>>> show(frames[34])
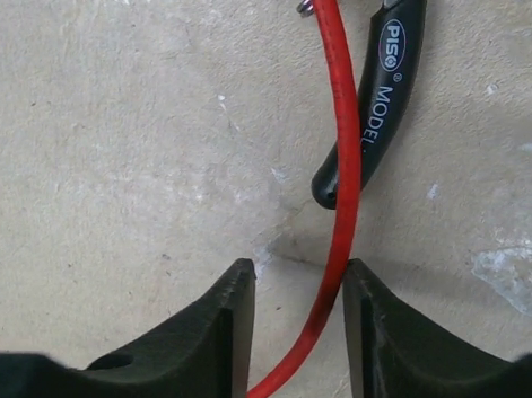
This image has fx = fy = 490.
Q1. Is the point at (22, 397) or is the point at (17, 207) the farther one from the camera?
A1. point at (17, 207)

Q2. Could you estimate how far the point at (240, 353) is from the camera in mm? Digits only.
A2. 91

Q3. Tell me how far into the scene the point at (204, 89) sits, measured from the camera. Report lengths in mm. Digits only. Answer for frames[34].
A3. 147

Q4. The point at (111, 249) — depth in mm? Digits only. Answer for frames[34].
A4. 179

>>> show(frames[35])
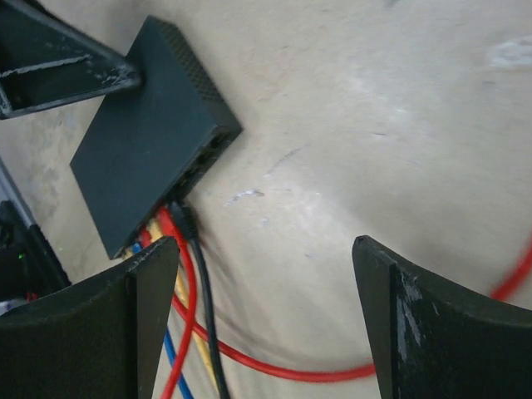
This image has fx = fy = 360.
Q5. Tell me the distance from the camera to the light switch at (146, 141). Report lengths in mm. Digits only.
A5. 252

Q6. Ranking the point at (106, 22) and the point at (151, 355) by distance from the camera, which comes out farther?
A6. point at (106, 22)

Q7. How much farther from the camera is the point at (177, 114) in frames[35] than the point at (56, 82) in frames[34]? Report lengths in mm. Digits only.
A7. 71

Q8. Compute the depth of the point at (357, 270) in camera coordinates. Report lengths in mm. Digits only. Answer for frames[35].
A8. 144

